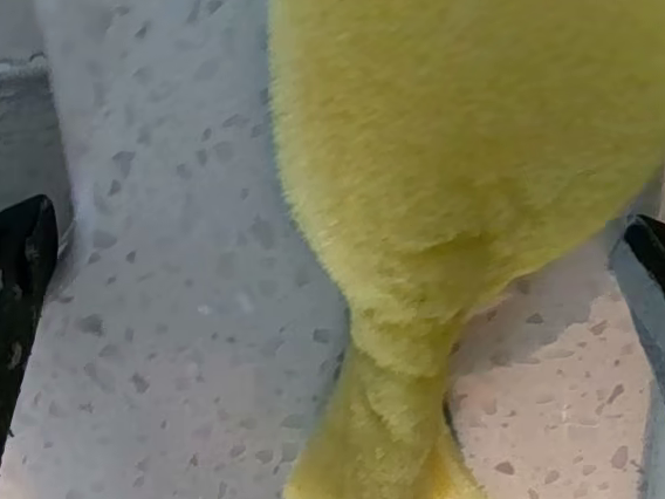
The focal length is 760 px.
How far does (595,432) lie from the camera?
15.3 cm

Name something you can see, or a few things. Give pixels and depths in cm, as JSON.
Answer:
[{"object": "yellow sponge", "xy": [456, 102], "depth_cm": 10.6}]

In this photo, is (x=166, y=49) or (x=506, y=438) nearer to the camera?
(x=166, y=49)

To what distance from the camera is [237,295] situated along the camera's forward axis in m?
0.13

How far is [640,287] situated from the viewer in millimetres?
122

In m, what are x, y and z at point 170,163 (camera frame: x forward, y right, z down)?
(0.121, -0.027, -0.014)

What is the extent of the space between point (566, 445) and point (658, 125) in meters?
0.07

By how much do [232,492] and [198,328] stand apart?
3.5cm

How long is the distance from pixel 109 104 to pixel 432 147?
0.05 meters

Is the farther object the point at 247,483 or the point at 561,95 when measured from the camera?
the point at 247,483

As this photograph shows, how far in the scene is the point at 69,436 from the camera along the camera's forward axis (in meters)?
0.13

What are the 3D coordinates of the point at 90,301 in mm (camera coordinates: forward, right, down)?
(126, -42, 9)

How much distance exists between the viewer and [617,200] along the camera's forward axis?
0.385 feet

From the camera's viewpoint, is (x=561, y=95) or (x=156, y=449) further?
(x=156, y=449)

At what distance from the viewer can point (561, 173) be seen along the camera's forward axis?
0.11 m

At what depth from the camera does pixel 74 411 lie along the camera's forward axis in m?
0.13

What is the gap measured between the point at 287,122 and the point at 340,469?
0.196ft

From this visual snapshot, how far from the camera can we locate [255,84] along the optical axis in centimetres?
12.0
